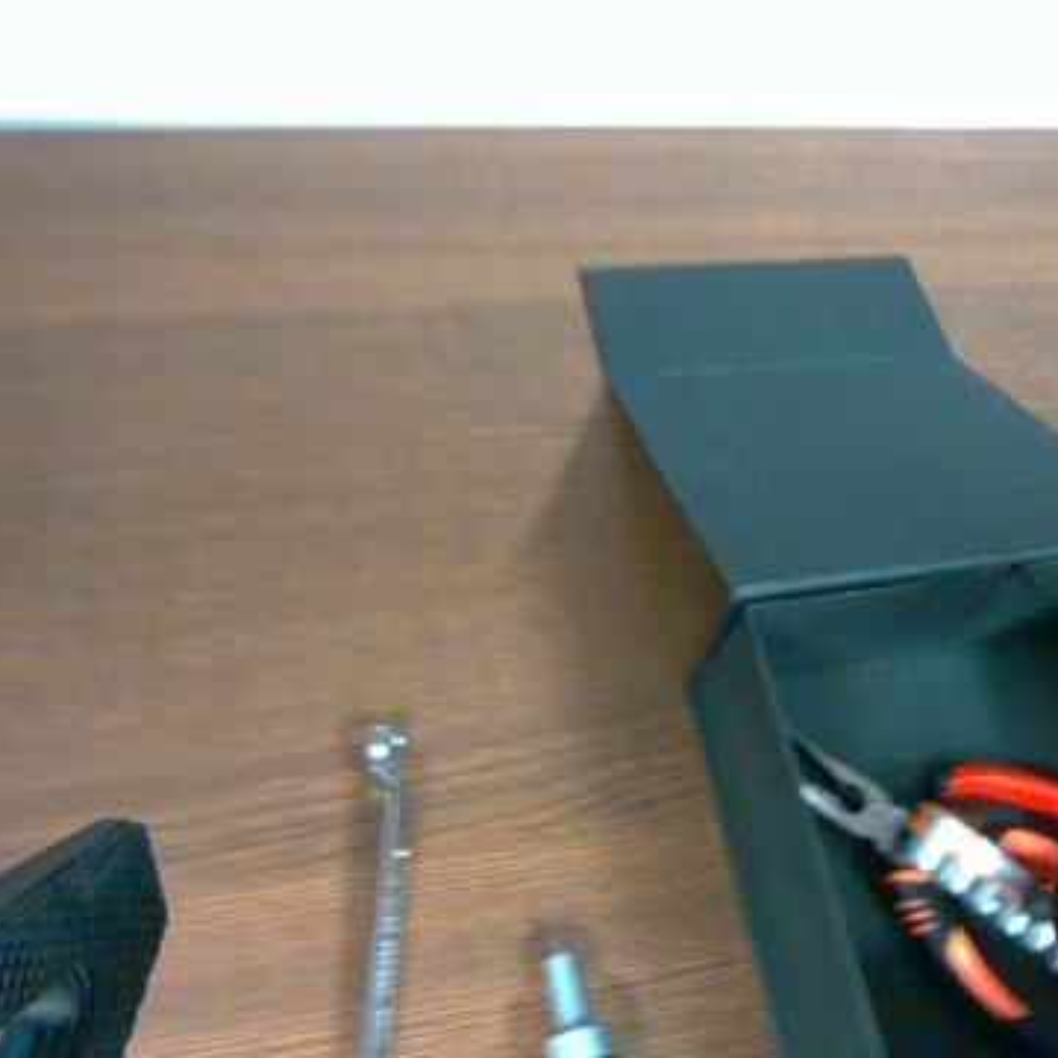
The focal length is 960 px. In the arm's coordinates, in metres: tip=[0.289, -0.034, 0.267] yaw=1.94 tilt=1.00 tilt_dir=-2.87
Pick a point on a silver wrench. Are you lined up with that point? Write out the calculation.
Silver wrench: at (386, 745)
Where the gripper would land if it went straight down: (489, 1032)
Offset right in the picture ≈ -0.047 m
Offset up in the picture ≈ 0.098 m
Picture right, in the arm's axes = (cos(yaw), sin(yaw)) = (cos(1.94), sin(1.94)) = (-0.361, 0.933)
Picture up, in the arm's axes = (-sin(yaw), cos(yaw)) = (-0.933, -0.361)
Move = offset right * picture right + offset up * picture up = -0.047 * (-0.361, 0.933) + 0.098 * (-0.933, -0.361) = (-0.074, -0.079) m
Goal = tip + move = (0.289, -0.034) + (-0.074, -0.079) = (0.215, -0.113) m
Distance to move = sqrt((-0.074)^2 + (-0.079)^2) = 0.108 m
Lined up (within 0.02 m)? 0.108 >= 0.02, so no
